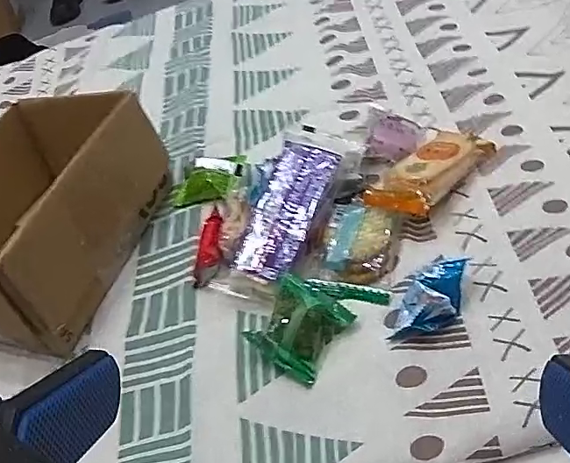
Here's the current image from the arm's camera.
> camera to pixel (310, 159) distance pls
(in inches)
17.7
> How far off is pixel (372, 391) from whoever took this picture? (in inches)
14.4
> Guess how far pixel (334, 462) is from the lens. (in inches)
13.5
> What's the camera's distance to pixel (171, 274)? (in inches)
18.9
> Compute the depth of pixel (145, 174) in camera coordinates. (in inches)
20.0
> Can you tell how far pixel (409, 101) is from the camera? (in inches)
21.9
